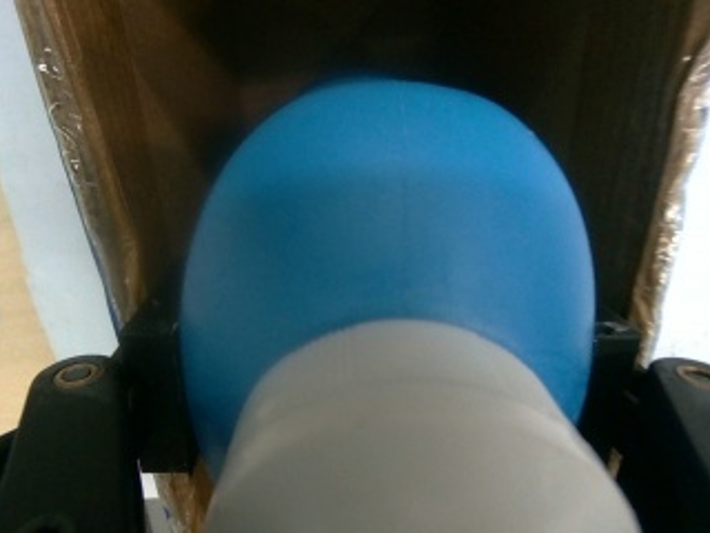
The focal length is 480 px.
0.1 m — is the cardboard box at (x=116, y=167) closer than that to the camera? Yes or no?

Yes

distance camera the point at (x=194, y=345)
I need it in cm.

7.4

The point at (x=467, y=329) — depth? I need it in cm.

6.6

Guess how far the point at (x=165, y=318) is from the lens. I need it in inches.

3.0

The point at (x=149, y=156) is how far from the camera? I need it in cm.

8.0

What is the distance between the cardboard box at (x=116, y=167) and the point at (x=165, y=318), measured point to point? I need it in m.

0.025

